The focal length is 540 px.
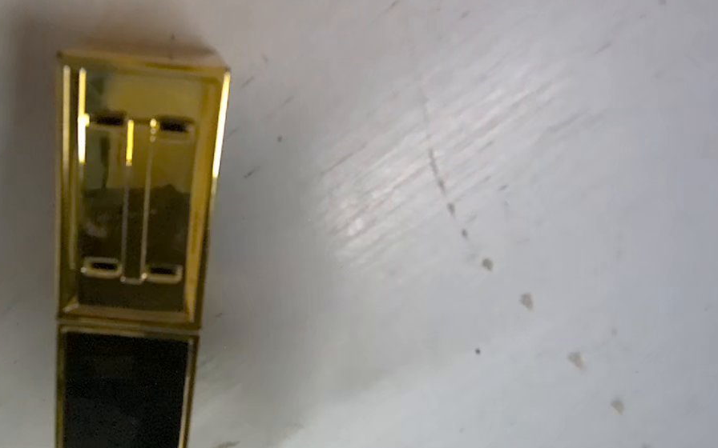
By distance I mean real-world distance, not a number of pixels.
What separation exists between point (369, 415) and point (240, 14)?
3.22 inches

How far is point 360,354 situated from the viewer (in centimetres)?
11.6

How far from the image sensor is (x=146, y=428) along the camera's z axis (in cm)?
8.4

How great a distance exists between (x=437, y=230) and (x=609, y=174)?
0.031 m

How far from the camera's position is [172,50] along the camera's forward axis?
0.084 m

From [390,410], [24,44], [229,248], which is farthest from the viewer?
[390,410]

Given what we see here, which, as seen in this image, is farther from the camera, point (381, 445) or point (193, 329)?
point (381, 445)

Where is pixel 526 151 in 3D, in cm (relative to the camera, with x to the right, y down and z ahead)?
(2.7, -1.2, 10.9)

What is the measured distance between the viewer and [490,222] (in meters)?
0.112

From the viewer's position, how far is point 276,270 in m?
0.104

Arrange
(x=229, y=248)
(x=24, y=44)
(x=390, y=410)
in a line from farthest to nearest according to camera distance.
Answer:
(x=390, y=410)
(x=229, y=248)
(x=24, y=44)

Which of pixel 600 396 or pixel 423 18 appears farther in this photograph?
pixel 600 396

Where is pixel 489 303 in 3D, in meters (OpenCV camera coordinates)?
(0.023, 0.015, 0.119)

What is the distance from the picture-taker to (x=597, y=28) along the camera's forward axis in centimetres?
10.4

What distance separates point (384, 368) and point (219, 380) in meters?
0.034

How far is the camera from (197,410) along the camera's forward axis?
0.361 ft

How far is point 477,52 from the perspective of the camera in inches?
3.93

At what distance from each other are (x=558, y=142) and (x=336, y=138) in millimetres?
39

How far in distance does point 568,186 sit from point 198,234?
6.9 centimetres

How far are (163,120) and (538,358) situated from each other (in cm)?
9.1

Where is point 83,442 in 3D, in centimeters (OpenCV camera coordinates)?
(-4.6, 3.5, 8.2)

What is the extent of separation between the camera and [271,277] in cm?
10.4

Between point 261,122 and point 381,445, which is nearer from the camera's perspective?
point 261,122
